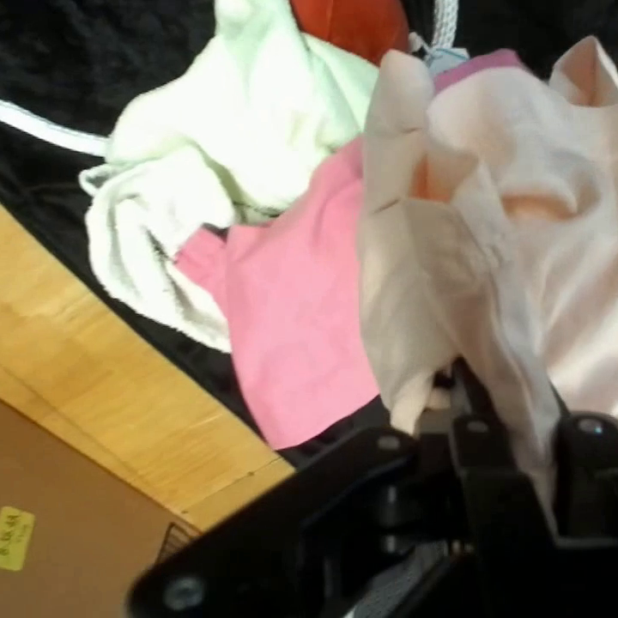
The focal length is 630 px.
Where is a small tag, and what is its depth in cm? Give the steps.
Pixel: (9, 543)
Edges: (2, 568), (19, 510)
Size in the image = √((19 - 2)² + (568 - 510)²) = 60 px
True size ≈ 4.4 cm
Depth = focal length · true size / size in the image = 630 · 4.4 / 60 = 46.2 cm
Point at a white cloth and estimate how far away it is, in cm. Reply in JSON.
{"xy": [222, 138], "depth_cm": 35.6}
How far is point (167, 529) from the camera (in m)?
0.599
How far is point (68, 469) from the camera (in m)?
0.553
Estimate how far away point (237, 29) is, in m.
0.349
